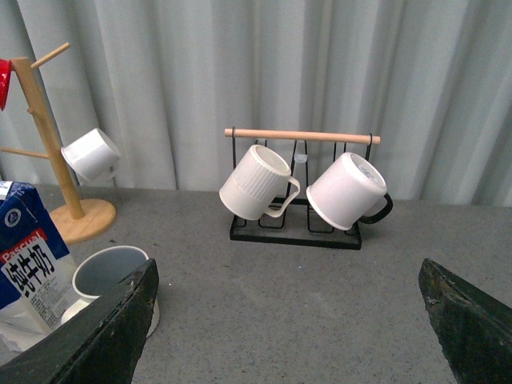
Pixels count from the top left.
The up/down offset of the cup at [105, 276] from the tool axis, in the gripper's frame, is 20.9cm down.
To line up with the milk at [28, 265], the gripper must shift left.
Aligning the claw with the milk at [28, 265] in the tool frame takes 22.9cm left and 14.1cm down.
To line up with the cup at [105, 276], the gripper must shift left.
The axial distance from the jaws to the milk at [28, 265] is 15.4cm.
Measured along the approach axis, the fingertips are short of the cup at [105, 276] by 20.9cm.
